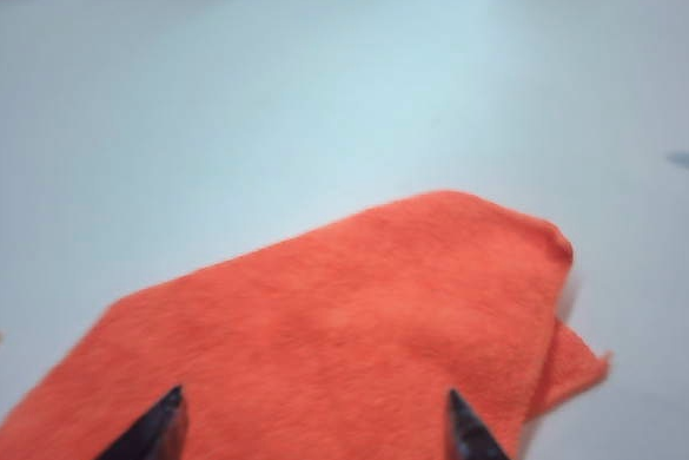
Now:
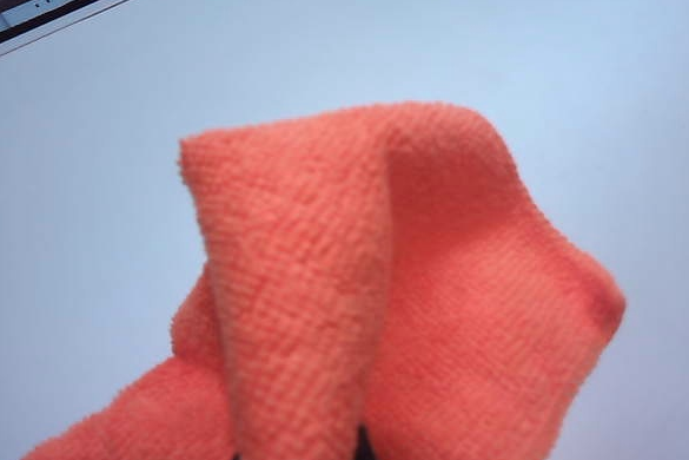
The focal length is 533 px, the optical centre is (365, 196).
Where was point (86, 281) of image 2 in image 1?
out of view
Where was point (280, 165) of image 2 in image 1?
moved
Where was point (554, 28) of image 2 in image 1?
[326, 50]
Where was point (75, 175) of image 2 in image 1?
out of view
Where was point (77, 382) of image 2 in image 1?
out of view
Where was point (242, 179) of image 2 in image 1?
moved
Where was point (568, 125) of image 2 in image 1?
[358, 145]
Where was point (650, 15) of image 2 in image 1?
[421, 28]
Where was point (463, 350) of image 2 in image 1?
moved
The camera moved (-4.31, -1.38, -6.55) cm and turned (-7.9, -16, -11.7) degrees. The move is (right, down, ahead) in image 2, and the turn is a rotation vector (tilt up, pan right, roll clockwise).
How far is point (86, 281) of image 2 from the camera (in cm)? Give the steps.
Same point in image 1: out of view, so can't triangulate
Depth: about 28.2 cm
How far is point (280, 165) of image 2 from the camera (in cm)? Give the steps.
Same point in image 1: it moved, so can't triangulate
Depth: about 8.0 cm
